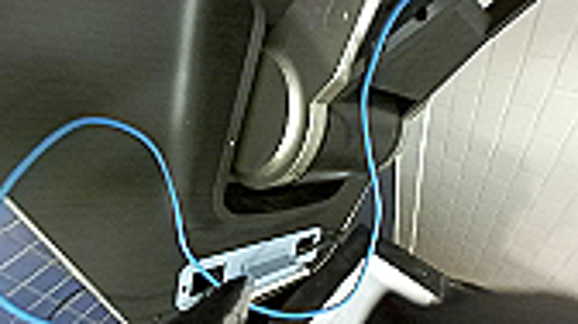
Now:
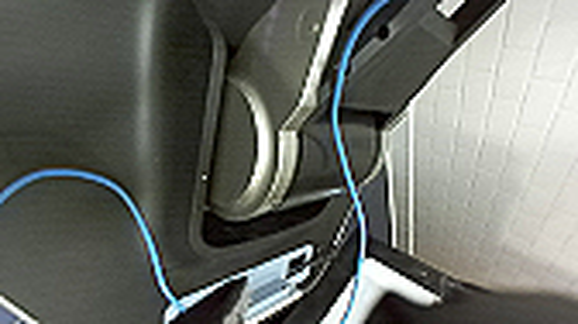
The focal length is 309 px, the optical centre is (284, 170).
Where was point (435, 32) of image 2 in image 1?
[470, 21]
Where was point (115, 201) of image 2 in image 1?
[147, 157]
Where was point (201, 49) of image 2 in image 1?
[242, 19]
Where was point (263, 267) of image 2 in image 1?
[273, 242]
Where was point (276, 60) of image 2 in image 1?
[314, 34]
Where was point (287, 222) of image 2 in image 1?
[301, 200]
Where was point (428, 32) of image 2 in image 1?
[463, 19]
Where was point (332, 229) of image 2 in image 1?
[342, 214]
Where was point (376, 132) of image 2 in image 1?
[398, 119]
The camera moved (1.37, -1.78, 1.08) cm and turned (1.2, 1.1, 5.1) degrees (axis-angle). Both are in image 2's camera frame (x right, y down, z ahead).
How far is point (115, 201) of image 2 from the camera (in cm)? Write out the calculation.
In image 1: (147, 157)
Lens distortion: small
With the camera's turn undone = (147, 157) rotated by (-1.2, -1.1, -5.1) degrees = (140, 176)
Shift in x = 140 - 115 = 25 px
Pixels from centre = 140 - 284 = -144 px
Depth = (focal length * move right - pixels from centre * move ahead) / shift = (309 * 1.37 - (-144) * 1.08) / 25 = (423.33 - (-155.52)) / 25 = 578.85 / 25 = 23.2 cm
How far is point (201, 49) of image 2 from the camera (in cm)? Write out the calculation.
In image 1: (242, 19)
Lens distortion: small
With the camera's turn undone = (242, 19) rotated by (-1.2, -1.1, -5.1) degrees = (223, 31)
Shift in x = 223 - 201 = 22 px
Pixels from centre = 223 - 284 = -61 px
Depth = (focal length * move right - pixels from centre * move ahead) / shift = (309 * 1.37 - (-61) * 1.08) / 22 = (423.33 - (-65.88)) / 22 = 489.21 / 22 = 22.2 cm
